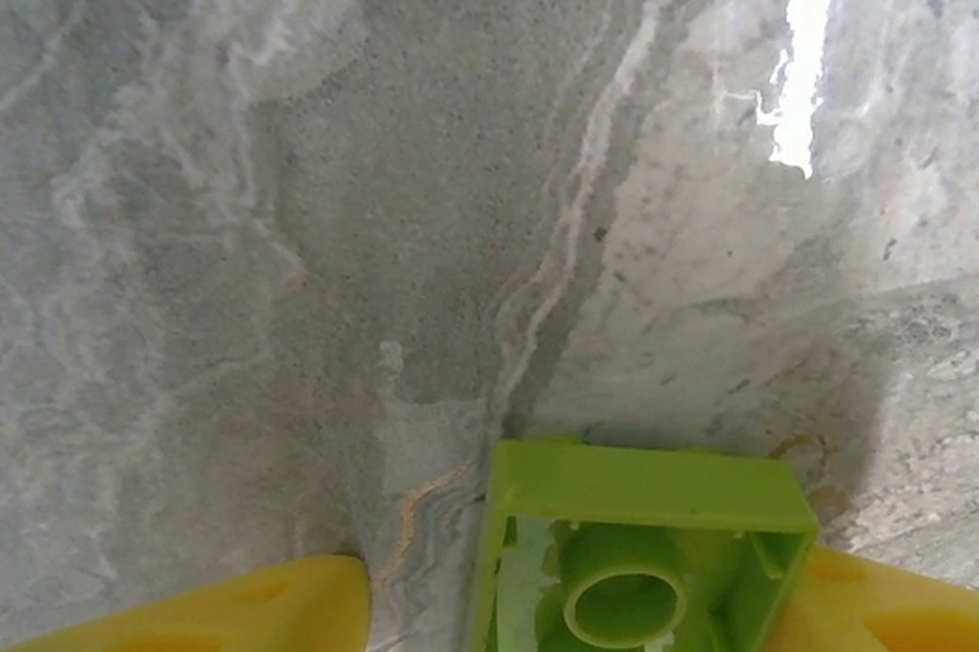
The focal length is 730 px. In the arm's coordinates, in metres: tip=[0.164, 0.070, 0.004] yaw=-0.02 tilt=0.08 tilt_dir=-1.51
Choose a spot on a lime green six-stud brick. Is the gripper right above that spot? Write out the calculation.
Lime green six-stud brick: pixel (636, 598)
Spot straight below the gripper: (543, 575)
Offset right in the image ≈ 0.010 m
Offset up in the image ≈ 0.008 m (as if seen from straight overhead; perspective puts the point's pixel below the landing spot)
Image right, in the arm's axes = (cos(yaw), sin(yaw)) = (cos(-0.02), sin(-0.02)) = (1.000, -0.020)
Image up, in the arm's axes = (-sin(yaw), cos(yaw)) = (0.020, 1.000)
Move = offset right × image right + offset up × image up = 0.010 × (1.000, -0.020) + 0.008 × (0.020, 1.000) = (0.010, 0.008) m
Goal = tip + move = (0.164, 0.070) + (0.010, 0.008) = (0.174, 0.078) m
Length of the move = √(0.010² + 0.008²) = 0.013 m
Lined up (within 0.02 m)? 0.013 < 0.02, so yes
